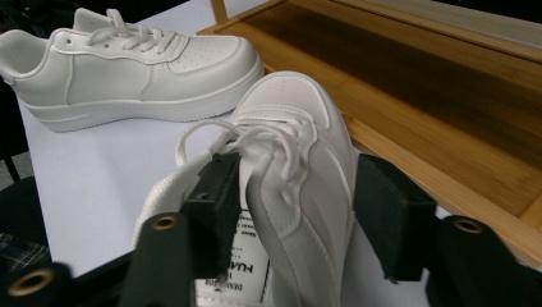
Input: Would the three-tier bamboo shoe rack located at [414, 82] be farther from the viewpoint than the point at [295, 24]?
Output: no
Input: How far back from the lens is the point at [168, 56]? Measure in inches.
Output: 10.6 inches
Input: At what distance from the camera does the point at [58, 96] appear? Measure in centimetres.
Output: 28.6 centimetres
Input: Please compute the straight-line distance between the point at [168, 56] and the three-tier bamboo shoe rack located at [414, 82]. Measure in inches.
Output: 9.9 inches
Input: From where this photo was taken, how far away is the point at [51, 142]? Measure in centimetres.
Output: 32.0 centimetres
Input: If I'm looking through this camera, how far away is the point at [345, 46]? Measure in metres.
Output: 0.351 metres
